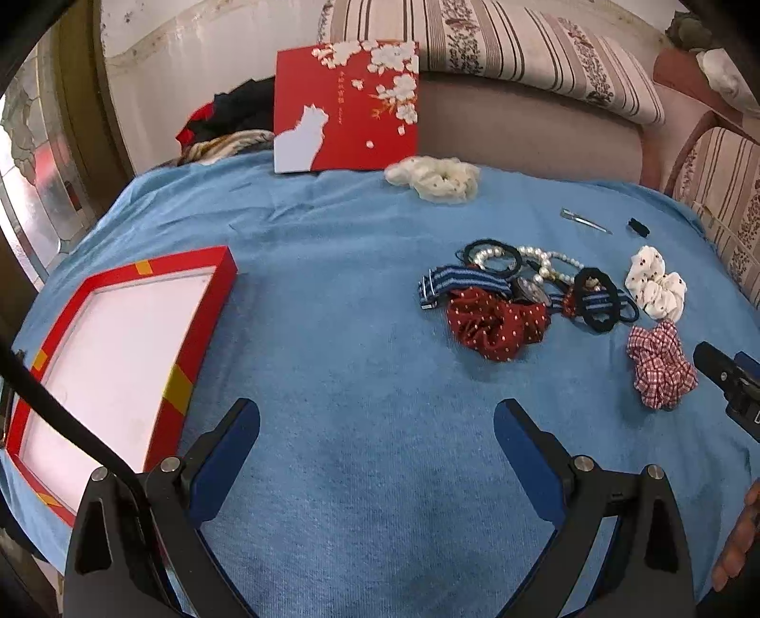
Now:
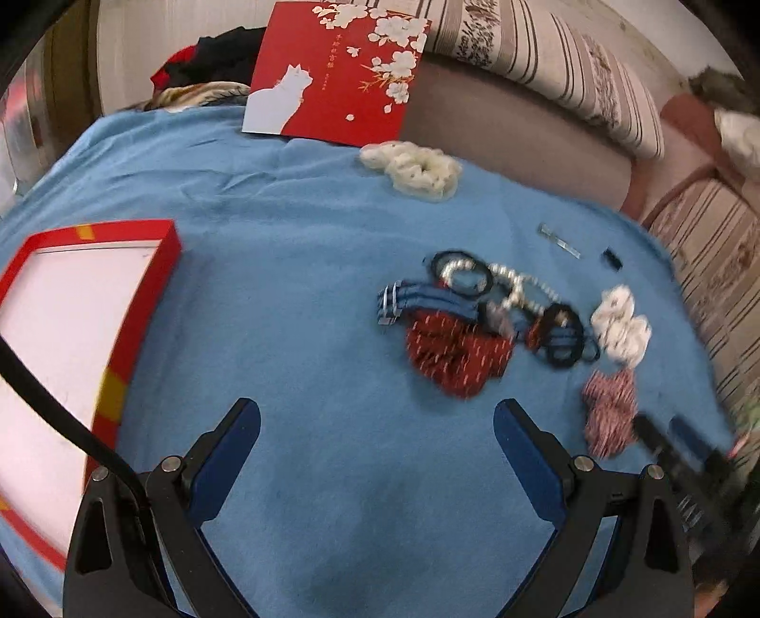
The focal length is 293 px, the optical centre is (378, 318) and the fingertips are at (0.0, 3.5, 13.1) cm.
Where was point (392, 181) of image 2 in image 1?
[418, 193]
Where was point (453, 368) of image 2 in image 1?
[492, 335]
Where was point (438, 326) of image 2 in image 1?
[473, 300]
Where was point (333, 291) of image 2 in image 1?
[377, 289]
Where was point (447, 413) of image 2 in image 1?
[492, 379]
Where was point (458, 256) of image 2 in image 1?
[487, 245]
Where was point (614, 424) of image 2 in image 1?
[661, 372]
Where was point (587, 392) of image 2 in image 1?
[632, 349]
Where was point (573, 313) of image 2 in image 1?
[603, 277]
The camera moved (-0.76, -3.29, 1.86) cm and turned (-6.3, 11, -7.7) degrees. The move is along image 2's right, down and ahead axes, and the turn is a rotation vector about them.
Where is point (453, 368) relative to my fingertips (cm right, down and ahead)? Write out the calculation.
In image 1: (492, 335)
Lens distortion: small
With the camera's turn undone = (492, 335) rotated by (6.3, -11, 7.7) degrees = (430, 313)
Disparity in y = 313 - 368 = -55 px
Pixels from centre = 313 - 318 = -5 px
Depth = (focal length · move down - pixels from centre · move ahead) / disparity = (293 · (-3.29) - (-5) · 1.86) / (-55) = (-963.97 - (-9.3)) / (-55) = -954.67 / (-55) = 17.4 cm
Right of the camera = (x - centre x) · depth / focal length = (453 - 378) · 17.4 / 293 = 4.5 cm
Down from the camera = (y - centre y) · depth / focal length = (368 - 318) · 17.4 / 293 = 3.0 cm
From the fingertips = (right, down, depth) - fingertips = (4.5, 3.0, 17.4) - (0.0, 3.5, 13.1) = (4.5, -0.5, 4.3) cm
Between the fingers? no
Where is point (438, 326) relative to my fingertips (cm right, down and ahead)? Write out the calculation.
In image 1: (473, 300)
Lens distortion: small
With the camera's turn undone = (473, 300) rotated by (6.3, -11, 7.7) degrees = (418, 278)
Disparity in y = 278 - 326 = -48 px
Pixels from centre = 278 - 318 = -40 px
Depth = (focal length · move down - pixels from centre · move ahead) / disparity = (293 · (-3.29) - (-40) · 1.86) / (-48) = (-963.97 - (-74.4)) / (-48) = -889.57 / (-48) = 18.5 cm
Right of the camera = (x - centre x) · depth / focal length = (438 - 378) · 18.5 / 293 = 3.8 cm
Down from the camera = (y - centre y) · depth / focal length = (326 - 318) · 18.5 / 293 = 0.5 cm
From the fingertips = (right, down, depth) - fingertips = (3.8, 0.5, 18.5) - (0.0, 3.5, 13.1) = (3.8, -3.0, 5.4) cm
Between the fingers? no
